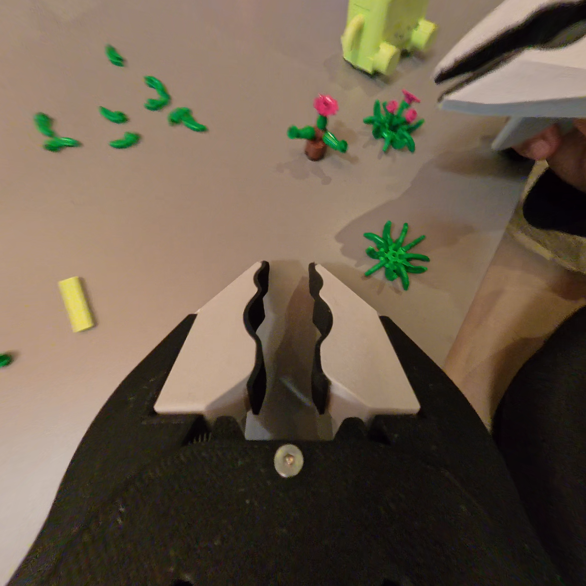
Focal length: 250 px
How long would a straight line from the point at column 421, row 84 to the point at column 157, row 249 be? Report lengths in mm.
257
Camera-wise, the point at column 517, row 428 or the point at column 421, row 84, which is closer?
point at column 517, row 428
What's the spatial distance between the point at column 217, row 111 and the point at column 302, row 135? Report lengths in mm.
73
How far back from the lens is the point at column 557, row 383? Report lengths in mm.
145
the depth at the point at column 302, row 135? Report lengths in mm.
162
